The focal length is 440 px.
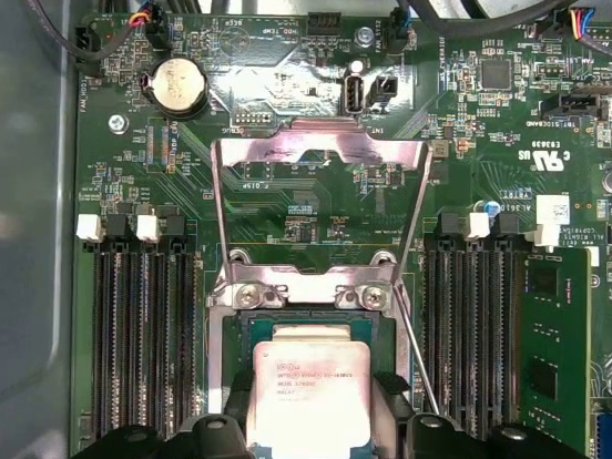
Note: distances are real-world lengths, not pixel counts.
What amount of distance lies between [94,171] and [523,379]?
0.18 meters

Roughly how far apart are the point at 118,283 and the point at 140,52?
8.9 cm

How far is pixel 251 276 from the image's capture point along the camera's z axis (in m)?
0.16

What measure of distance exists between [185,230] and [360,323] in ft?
0.24

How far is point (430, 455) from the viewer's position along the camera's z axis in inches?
3.72

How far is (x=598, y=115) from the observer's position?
6.88 inches

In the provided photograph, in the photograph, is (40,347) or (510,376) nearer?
(40,347)

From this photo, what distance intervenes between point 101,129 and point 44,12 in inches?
1.72

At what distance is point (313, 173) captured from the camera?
169mm

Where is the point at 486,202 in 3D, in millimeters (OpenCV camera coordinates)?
(69, -11, 172)

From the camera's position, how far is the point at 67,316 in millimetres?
160

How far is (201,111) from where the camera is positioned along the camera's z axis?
0.17 meters

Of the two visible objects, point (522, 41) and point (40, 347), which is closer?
point (40, 347)

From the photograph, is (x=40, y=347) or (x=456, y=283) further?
(x=456, y=283)

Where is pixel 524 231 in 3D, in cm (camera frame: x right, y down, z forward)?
(8.5, 0.1, 17.3)

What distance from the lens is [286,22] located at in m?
0.17

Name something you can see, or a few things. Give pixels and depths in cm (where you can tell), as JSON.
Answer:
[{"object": "cover", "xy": [318, 138]}, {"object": "cpu", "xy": [312, 399], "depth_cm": 15.7}]

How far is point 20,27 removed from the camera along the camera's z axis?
13.1cm
